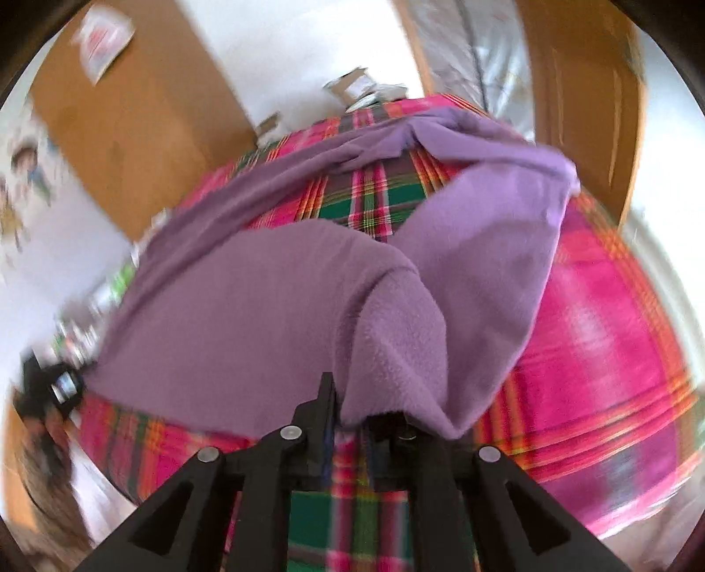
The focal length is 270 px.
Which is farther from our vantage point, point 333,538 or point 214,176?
point 214,176

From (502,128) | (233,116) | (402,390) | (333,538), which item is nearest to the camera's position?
(402,390)

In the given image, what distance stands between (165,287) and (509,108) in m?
2.131

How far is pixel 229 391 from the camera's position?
0.178 metres

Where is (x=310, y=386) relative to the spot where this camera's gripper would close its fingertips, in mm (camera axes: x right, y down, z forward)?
(-25, 11, 29)

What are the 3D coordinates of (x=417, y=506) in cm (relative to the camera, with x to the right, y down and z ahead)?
(1.6, 4.6, 4.9)

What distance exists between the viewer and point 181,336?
9.13 inches

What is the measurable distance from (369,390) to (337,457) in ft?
0.228

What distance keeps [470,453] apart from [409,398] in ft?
0.089

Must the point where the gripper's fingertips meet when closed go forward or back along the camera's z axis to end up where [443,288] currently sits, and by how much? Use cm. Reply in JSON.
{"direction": "forward", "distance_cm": 2.7}

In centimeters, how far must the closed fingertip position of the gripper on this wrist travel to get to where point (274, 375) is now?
6.9

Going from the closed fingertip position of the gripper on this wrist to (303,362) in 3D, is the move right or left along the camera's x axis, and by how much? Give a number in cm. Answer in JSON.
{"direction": "left", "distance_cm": 3.0}

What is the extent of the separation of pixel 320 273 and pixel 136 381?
0.238 m

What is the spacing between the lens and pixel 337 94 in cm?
104.5

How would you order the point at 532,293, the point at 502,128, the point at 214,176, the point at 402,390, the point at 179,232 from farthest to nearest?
the point at 214,176
the point at 179,232
the point at 502,128
the point at 532,293
the point at 402,390

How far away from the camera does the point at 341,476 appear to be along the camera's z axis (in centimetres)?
12.3

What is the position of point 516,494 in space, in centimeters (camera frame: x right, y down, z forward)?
(4.5, 5.0, 4.9)

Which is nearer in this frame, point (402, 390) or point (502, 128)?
point (402, 390)

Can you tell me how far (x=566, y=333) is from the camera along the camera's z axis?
0.402 feet

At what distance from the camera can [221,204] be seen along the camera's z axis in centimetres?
37.9

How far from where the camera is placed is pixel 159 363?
223mm

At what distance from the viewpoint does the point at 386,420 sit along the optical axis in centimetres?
8.4

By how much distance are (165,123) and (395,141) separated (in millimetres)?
1030

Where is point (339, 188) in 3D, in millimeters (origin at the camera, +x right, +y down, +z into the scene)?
(-13, -142, 303)

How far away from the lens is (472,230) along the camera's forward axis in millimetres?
172

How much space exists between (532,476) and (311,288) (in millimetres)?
187
